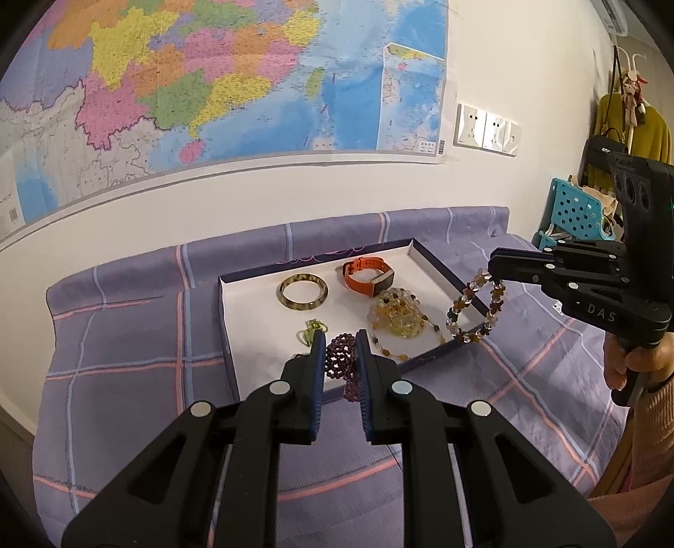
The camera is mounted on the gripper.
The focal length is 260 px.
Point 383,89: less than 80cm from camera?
Yes
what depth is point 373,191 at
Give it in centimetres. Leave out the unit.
42.9
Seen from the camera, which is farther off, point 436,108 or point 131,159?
point 436,108
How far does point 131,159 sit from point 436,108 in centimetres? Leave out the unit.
49.5
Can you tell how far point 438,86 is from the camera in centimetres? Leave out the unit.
34.7
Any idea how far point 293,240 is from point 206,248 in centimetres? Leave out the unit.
13.5
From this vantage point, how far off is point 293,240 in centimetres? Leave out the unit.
39.5
